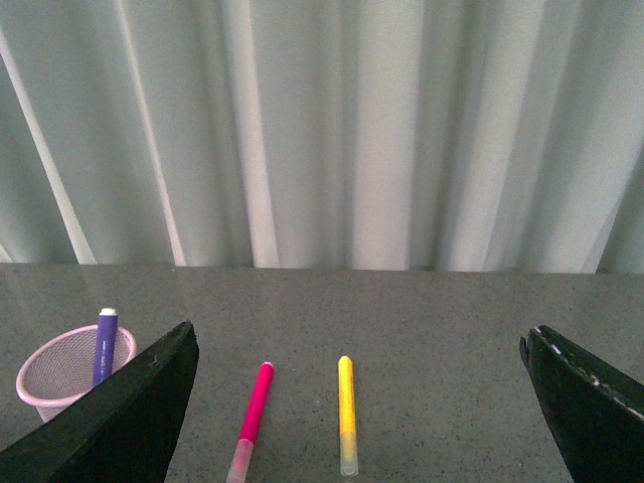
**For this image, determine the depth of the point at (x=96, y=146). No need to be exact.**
59 centimeters

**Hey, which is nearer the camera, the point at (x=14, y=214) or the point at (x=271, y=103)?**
the point at (x=271, y=103)

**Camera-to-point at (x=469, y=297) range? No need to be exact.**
58 centimeters

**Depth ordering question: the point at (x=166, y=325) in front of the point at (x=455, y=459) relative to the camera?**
no

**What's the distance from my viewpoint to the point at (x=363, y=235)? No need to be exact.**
64 centimeters

